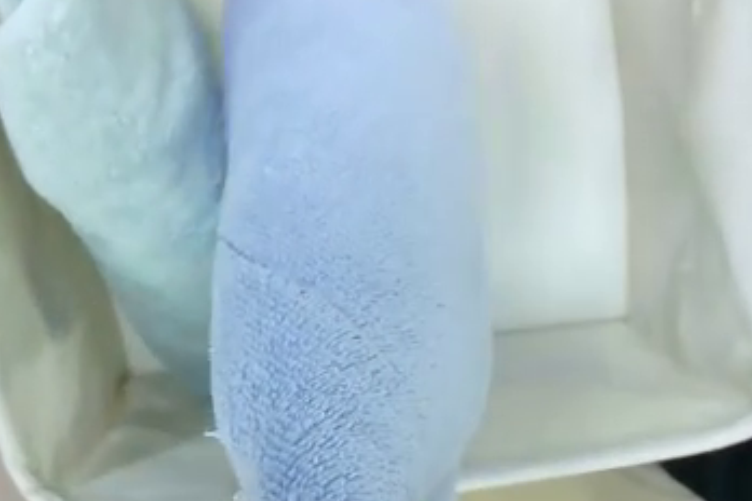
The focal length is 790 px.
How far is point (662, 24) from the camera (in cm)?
29.6
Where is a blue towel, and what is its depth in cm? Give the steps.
Location: (351, 273)
Opposite edges: (212, 348), (489, 348)
Apparent size = 489 - 212 = 277 px
Actual size ≈ 5.7 cm
Depth = focal length × actual size / apparent size = 790 × 5.7 / 277 = 16.3 cm
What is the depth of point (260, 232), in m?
0.156
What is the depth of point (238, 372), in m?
0.146
